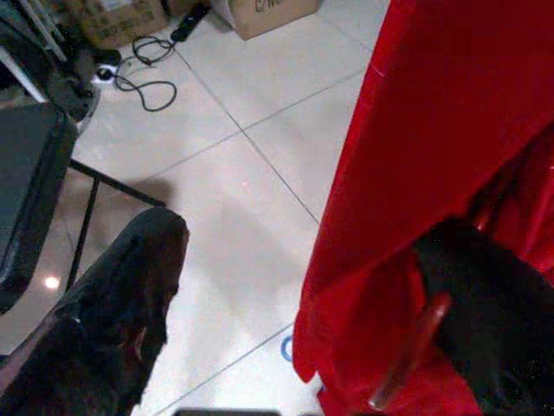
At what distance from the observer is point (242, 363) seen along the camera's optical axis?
27.97 inches

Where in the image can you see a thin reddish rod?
[412, 351]

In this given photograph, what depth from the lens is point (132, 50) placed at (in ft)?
4.158

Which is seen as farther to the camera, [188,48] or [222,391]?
[188,48]

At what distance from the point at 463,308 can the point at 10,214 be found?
23.40 inches

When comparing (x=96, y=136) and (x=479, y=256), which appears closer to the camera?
(x=479, y=256)

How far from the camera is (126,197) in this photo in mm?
943

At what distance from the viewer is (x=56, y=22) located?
1.169 meters

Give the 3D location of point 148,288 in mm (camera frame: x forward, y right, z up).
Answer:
(73, -27, -17)

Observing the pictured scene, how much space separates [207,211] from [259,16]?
744 millimetres

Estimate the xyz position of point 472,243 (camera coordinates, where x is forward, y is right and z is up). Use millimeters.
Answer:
(74, 42, -8)

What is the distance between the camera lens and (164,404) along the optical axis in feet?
2.255

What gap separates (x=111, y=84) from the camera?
1156mm

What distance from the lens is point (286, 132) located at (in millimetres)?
1005

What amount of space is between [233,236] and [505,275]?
2.644 ft

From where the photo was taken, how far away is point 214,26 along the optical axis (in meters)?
1.301

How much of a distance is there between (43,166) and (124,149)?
498mm

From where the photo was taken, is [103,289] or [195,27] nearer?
[103,289]
